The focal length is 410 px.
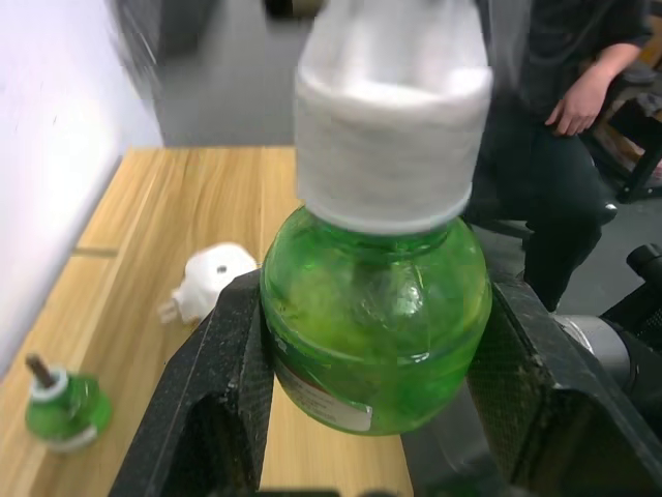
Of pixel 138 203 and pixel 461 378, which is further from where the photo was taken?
pixel 138 203

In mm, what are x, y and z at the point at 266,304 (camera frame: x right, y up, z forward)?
(-11, -11, 73)

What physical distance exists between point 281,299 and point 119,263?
0.385 meters

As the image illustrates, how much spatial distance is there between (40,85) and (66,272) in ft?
0.584

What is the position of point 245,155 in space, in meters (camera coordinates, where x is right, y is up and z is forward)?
(-0.119, 0.125, 0.576)

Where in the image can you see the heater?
(210, 288)

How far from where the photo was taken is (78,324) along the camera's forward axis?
0.341 metres

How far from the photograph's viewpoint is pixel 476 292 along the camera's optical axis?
69mm

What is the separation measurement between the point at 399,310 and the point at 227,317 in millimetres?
30

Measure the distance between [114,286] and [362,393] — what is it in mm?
372

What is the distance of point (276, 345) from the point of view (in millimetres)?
73

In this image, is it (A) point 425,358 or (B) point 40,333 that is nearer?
(A) point 425,358

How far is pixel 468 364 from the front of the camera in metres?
0.073

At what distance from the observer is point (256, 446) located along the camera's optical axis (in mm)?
67

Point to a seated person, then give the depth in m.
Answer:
(579, 92), 0.871 m

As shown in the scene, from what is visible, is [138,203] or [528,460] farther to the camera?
[138,203]

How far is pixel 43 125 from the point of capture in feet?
1.274

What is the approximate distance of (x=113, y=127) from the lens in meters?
0.556

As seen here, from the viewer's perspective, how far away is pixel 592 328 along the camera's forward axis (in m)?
0.333
